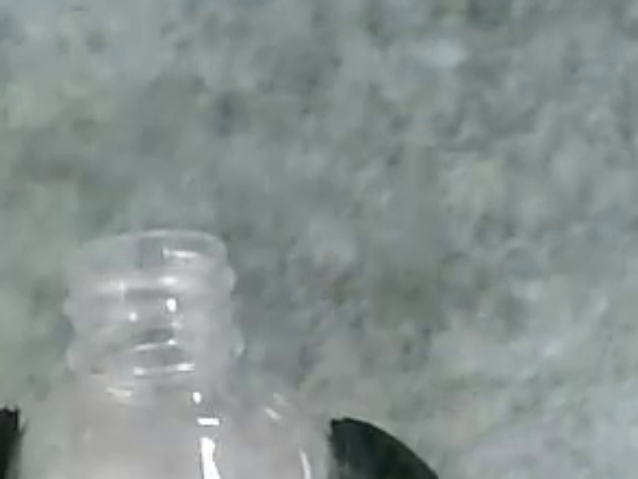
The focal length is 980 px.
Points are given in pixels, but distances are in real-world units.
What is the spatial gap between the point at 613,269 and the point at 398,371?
0.033 meters

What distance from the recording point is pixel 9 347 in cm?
13.2

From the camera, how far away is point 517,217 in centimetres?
13.7

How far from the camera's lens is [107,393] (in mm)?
124

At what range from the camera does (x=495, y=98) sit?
0.430 ft

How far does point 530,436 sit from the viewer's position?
0.150m

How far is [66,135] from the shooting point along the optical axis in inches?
4.87

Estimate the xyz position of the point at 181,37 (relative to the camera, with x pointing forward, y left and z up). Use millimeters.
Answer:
(122, 17, 25)

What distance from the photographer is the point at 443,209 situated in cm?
13.5

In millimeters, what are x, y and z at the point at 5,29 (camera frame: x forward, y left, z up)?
(118, 38, 26)

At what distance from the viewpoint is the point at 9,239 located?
0.417 ft

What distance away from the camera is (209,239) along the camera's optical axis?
13.1 cm

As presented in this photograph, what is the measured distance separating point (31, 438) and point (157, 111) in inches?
1.80

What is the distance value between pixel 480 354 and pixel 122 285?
53 mm

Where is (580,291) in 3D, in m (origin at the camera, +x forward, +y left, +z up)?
(0.142, -0.037, -0.007)

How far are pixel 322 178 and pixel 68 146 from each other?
0.110 feet

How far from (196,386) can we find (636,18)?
0.239 feet
